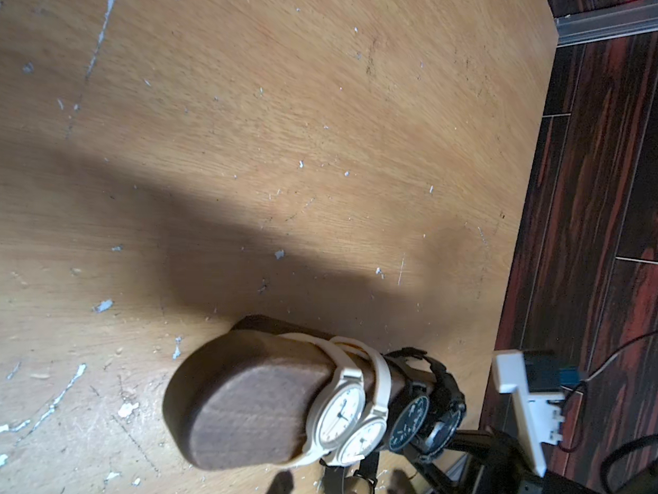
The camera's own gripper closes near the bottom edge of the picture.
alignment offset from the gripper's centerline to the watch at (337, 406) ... right 2 millimetres / down 30 millimetres
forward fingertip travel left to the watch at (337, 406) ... 58 millimetres
